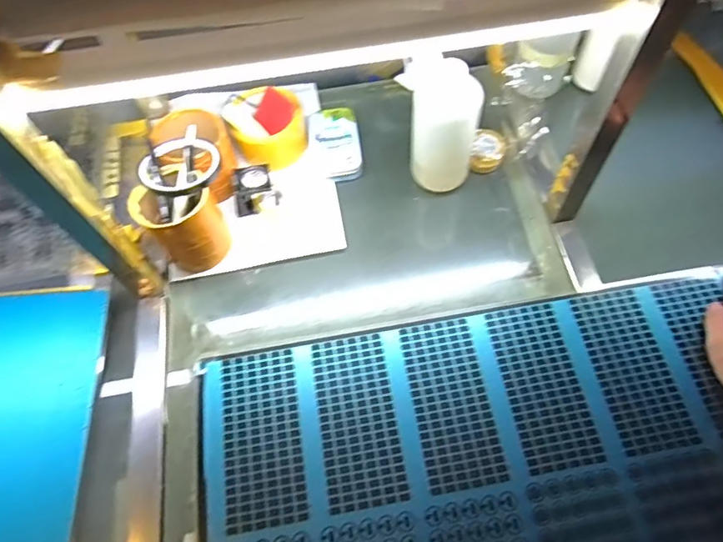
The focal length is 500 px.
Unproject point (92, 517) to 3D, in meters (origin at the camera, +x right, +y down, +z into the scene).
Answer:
(-0.260, 0.239, 0.499)

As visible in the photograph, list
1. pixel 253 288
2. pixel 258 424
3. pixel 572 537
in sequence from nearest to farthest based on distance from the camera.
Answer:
pixel 572 537 → pixel 258 424 → pixel 253 288

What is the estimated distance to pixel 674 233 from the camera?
0.79 metres

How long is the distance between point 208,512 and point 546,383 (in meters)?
0.36

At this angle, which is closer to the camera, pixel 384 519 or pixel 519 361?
pixel 384 519

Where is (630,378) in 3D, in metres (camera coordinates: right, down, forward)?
(0.287, 0.114, 0.527)

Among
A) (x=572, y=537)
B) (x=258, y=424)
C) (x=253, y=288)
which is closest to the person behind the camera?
(x=572, y=537)

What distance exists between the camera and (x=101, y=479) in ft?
1.68

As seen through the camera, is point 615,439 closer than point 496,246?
Yes

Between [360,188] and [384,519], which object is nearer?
[384,519]

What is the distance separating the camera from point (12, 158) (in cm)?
38.1

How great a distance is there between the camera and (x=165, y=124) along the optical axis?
0.62 metres

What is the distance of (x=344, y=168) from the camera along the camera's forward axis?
0.66 meters

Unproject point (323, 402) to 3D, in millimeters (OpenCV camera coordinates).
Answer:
(-40, 139, 534)

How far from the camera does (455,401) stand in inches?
20.69

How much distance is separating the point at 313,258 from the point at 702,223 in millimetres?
586

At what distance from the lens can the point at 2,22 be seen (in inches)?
13.67

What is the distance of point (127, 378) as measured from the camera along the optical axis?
22.04 inches

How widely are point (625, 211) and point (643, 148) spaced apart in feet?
0.37

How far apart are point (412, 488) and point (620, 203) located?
2.045 ft

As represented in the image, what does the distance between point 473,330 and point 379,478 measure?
18.6cm

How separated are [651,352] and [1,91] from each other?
635mm

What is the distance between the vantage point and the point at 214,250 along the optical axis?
604 mm
